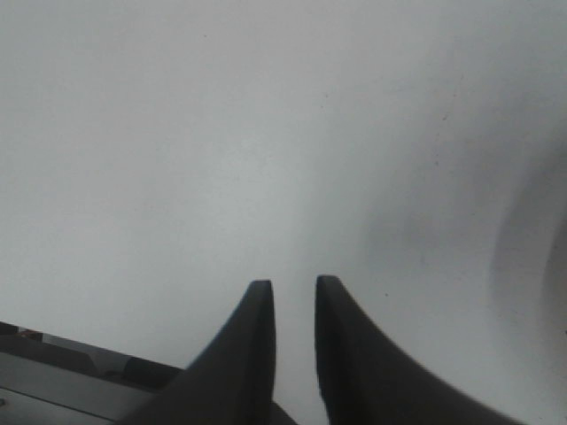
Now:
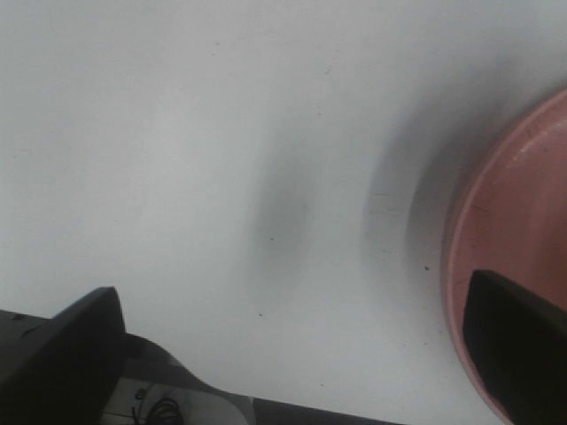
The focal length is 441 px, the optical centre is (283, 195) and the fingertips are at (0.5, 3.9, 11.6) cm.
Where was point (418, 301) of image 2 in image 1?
[555, 369]
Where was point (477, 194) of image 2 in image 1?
out of view
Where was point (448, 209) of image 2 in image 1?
out of view
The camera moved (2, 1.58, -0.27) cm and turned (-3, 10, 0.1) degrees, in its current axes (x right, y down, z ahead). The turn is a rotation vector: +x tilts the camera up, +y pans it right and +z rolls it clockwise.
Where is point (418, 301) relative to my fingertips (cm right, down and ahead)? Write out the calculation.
Same point in image 1: (555, 369)
Lens distortion: small
Without the rotation = (555, 369) rotated by (3, -10, -0.1) degrees = (455, 329)
Parallax in x = 455 - 418 = 37 px
Pixels from centre = 455 - 283 = 172 px
Depth = (focal length * move right - pixels from centre * move ahead) / parallax = (441 * 2 - 172 * (-0.27)) / 37 = (882 - (-46.44)) / 37 = 928.44 / 37 = 25.1 cm
Right of the camera = (x - centre x) * depth / focal length = (418 - 283) * 25.1 / 441 = 7.7 cm
Down from the camera = (y - centre y) * depth / focal length = (301 - 195) * 25.1 / 441 = 6.0 cm
Offset = (right, down, depth) - fingertips = (7.7, 6.0, 25.1) - (0.5, 3.9, 11.6) = (7.2, 2.1, 13.5) cm
Between the fingers? no
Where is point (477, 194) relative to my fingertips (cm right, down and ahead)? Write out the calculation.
Same point in image 1: out of view, so can't triangulate
Depth ~ 23.8 cm
Right of the camera = (x - centre x) * depth / focal length = (477 - 283) * 23.8 / 441 = 10.5 cm
Down from the camera = (y - centre y) * depth / focal length = (194 - 195) * 23.8 / 441 = -0.1 cm
Offset = (right, down, depth) - fingertips = (10.5, -0.1, 23.8) - (0.5, 3.9, 11.6) = (10.0, -4.0, 12.2) cm
Between the fingers? no
